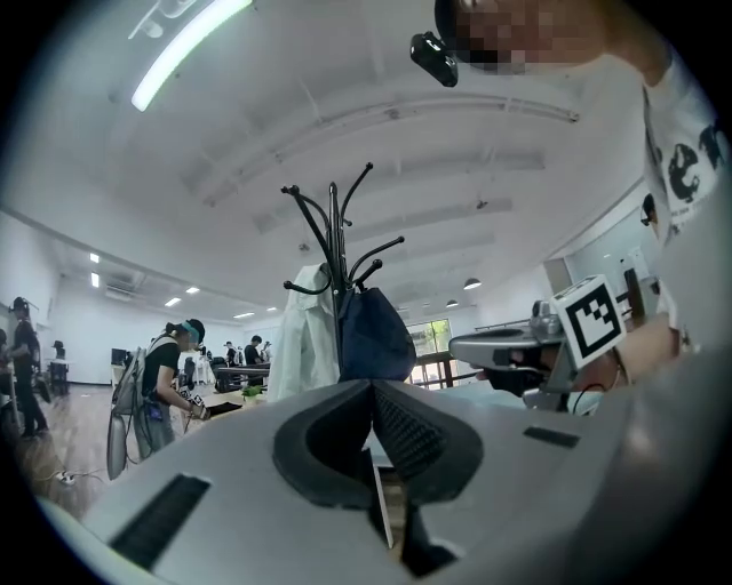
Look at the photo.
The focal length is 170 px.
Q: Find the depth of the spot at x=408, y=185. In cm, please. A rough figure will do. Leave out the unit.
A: 261
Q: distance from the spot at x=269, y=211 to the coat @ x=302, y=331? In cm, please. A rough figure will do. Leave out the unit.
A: 302
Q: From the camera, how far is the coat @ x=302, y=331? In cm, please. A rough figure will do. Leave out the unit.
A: 47
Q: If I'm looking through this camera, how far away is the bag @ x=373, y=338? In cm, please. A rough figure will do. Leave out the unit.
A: 31
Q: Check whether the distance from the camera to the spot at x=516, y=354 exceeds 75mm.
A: Yes
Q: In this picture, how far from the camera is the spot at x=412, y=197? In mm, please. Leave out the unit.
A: 2868
